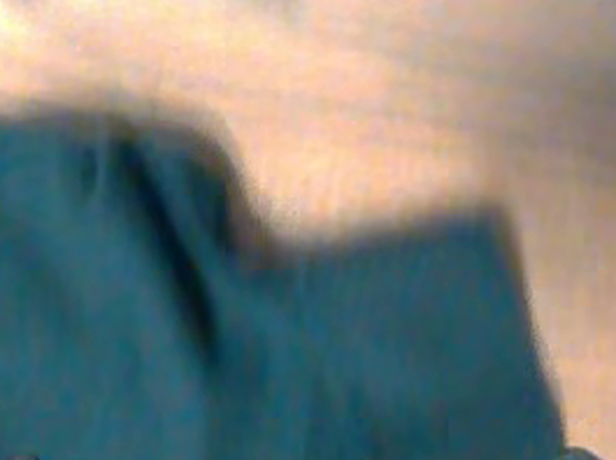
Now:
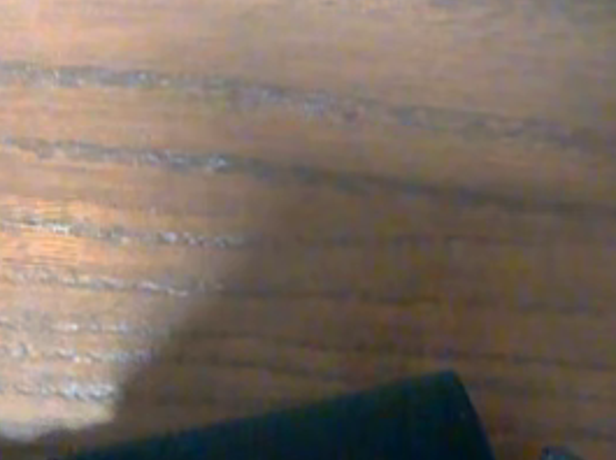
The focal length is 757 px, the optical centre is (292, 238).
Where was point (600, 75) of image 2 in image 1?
[541, 109]
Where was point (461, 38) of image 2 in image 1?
[485, 91]
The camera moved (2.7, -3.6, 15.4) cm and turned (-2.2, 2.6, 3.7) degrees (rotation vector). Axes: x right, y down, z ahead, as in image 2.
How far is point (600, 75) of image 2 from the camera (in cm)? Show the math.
Same point in image 1: (541, 109)
Lens distortion: small
With the camera's turn undone = (541, 109) rotated by (2.2, -2.6, -3.7) degrees = (496, 66)
Parallax in x = 496 - 600 = -104 px
Pixels from centre = 496 - 292 = 204 px
Depth = (focal length × move right - pixels from centre × move ahead) / parallax = (757 × 2.7 - 204 × 15.4) / (-104) = (2043.9 - 3141.6) / (-104) = -1097.7 / (-104) = 10.6 cm
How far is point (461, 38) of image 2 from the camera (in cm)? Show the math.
Same point in image 1: (485, 91)
Lens distortion: small
With the camera's turn undone = (485, 91) rotated by (2.2, -2.6, -3.7) degrees = (440, 51)
Parallax in x = 440 - 461 = -21 px
Pixels from centre = 440 - 292 = 148 px
Depth = (focal length × move right - pixels from centre × move ahead) / parallax = (757 × 2.7 - 148 × 15.4) / (-21) = (2043.9 - 2279.2) / (-21) = -235.3 / (-21) = 11.2 cm
